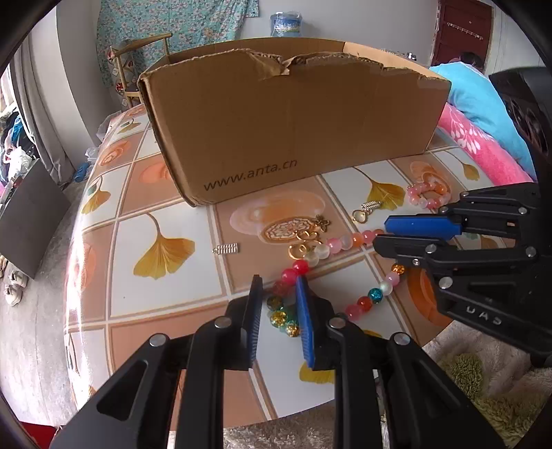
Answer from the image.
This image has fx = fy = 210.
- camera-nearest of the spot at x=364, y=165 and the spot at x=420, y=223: spot at x=420, y=223
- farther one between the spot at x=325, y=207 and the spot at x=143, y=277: spot at x=325, y=207
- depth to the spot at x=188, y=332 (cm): 11
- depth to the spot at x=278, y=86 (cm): 10
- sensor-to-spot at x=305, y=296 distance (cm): 10
